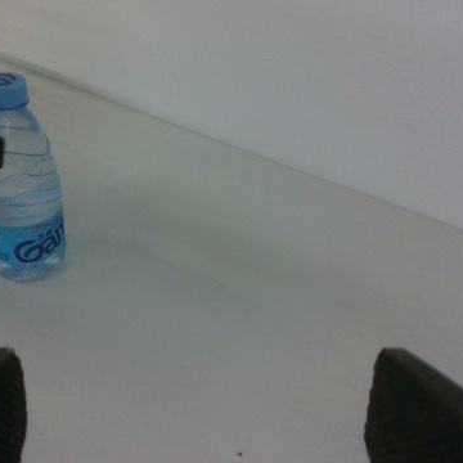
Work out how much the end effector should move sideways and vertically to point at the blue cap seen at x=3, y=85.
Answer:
left 0.120 m and up 0.027 m
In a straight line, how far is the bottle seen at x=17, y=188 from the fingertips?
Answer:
0.333 m
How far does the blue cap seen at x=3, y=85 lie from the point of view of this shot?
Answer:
0.396 m
